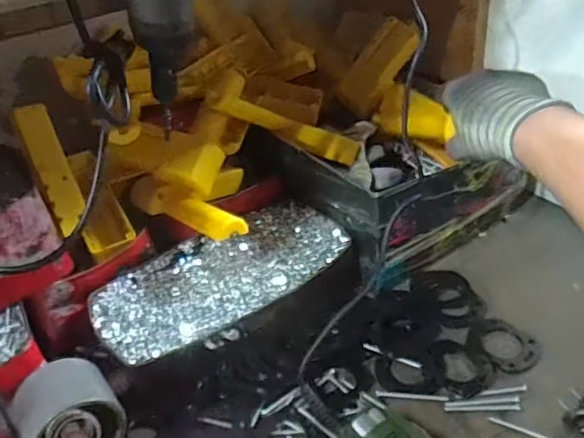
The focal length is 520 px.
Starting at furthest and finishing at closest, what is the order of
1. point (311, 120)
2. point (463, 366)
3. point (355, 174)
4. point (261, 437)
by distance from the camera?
point (311, 120)
point (355, 174)
point (463, 366)
point (261, 437)

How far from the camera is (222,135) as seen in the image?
0.544 metres

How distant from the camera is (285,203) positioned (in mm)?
563

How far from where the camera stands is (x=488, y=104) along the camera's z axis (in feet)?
1.419

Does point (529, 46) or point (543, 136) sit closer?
point (543, 136)

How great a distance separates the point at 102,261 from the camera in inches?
18.75

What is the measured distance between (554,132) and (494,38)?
0.833 ft

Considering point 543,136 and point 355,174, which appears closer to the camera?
point 543,136

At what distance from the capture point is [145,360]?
416 mm

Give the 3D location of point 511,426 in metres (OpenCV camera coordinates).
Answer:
(0.166, 0.157, 0.397)

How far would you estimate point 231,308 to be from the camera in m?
0.453

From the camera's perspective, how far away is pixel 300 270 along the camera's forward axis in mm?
481

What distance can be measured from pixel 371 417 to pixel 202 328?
15.5 cm

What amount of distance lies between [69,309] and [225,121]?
23.8 centimetres

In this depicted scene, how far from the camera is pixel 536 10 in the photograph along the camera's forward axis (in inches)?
20.59

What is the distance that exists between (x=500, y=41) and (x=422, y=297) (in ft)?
0.953

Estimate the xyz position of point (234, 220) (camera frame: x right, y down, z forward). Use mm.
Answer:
(-50, 1, 456)

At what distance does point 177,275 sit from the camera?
492mm

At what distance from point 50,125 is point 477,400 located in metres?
0.414

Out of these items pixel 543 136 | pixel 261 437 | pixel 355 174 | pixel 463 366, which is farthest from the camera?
pixel 355 174

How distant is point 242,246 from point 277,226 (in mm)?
44

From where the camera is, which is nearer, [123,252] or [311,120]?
[123,252]

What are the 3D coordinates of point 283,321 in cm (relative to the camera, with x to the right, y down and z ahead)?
(-0.7, 9.1, 46.4)
